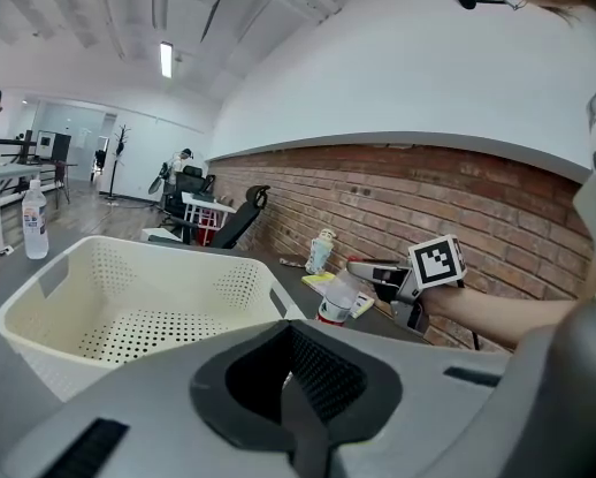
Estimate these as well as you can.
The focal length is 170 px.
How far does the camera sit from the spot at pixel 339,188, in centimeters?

90.1 centimeters

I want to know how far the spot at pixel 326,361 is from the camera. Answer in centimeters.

7.4 centimeters

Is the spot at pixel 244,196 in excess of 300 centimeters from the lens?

no

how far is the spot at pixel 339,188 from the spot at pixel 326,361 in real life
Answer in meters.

0.914 meters

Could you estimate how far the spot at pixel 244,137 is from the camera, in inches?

68.9 inches

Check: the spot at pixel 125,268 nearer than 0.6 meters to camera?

yes

